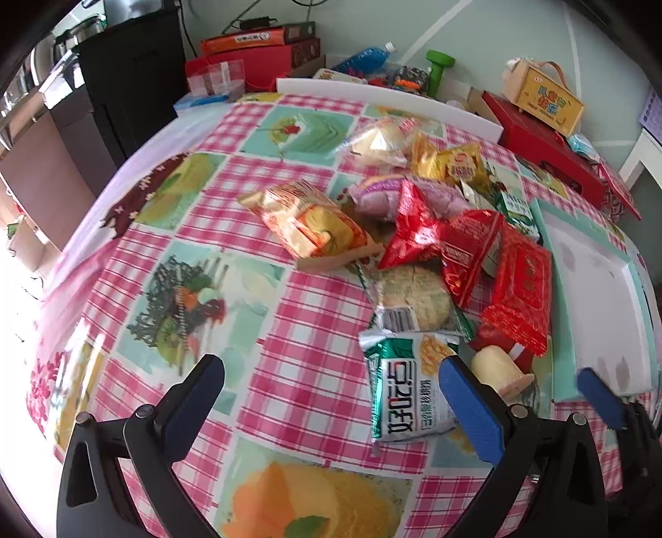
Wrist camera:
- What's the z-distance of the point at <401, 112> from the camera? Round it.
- About 31 cm.
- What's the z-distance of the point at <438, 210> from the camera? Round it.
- About 18 cm.
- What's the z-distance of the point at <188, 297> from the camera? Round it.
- About 18 cm.
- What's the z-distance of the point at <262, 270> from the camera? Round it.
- About 19 cm.
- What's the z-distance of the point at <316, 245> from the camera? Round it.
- About 16 cm.
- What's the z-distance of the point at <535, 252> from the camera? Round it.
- About 17 cm.
